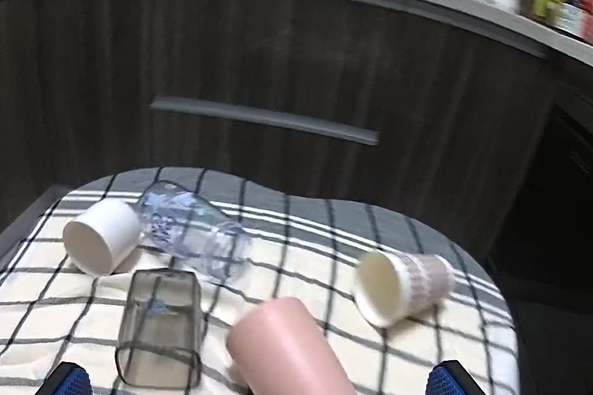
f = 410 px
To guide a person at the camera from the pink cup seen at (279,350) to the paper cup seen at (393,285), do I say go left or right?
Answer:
Right
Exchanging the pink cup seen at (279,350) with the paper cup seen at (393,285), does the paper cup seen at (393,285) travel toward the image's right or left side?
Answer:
Left
